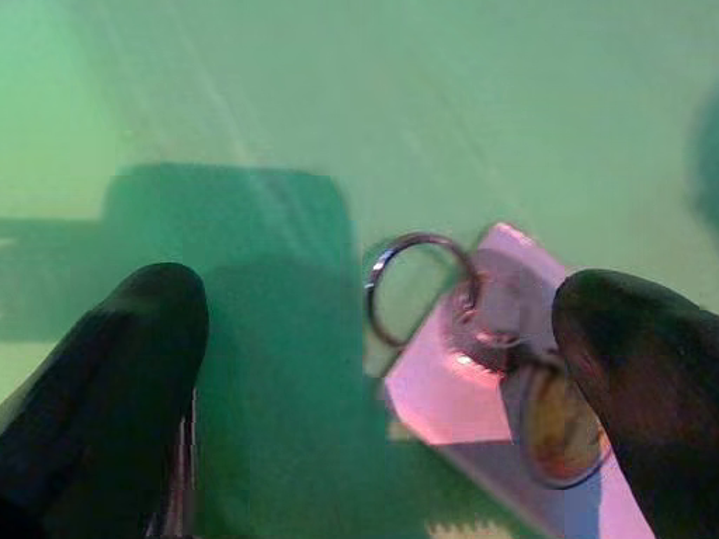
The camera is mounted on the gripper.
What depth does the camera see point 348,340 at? 10.8 cm
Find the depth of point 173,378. 8.2 cm
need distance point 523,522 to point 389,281 5.0 cm
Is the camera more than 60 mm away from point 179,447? yes
